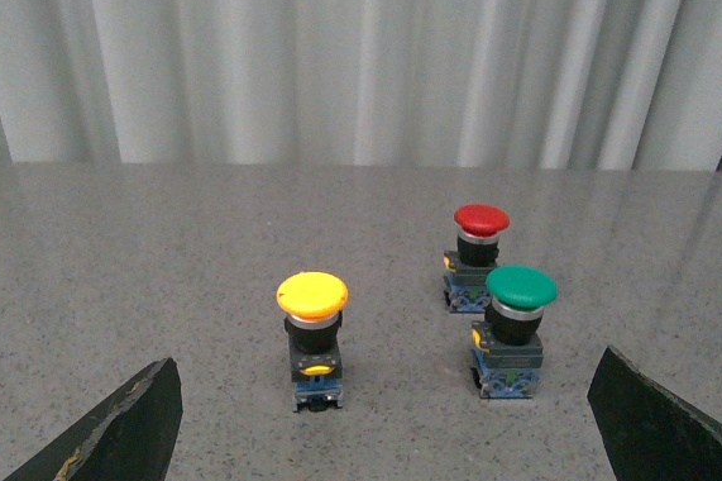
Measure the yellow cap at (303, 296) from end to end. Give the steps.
Actual size ~ 3.9 cm
Edge pixels: (276, 296), (348, 296)
Size in pixels = 348 - 276 = 72 px
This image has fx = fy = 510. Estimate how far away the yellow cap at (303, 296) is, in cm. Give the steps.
Distance = focal length * actual size / size in pixels = 510 * 3.9 / 72 = 27.6 cm
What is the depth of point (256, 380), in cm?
31.8
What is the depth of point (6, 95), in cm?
63.0
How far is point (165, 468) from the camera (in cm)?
9.3
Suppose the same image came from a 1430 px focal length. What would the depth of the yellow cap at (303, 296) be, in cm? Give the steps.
Distance = focal length * actual size / size in pixels = 1430 * 3.9 / 72 = 77.5 cm
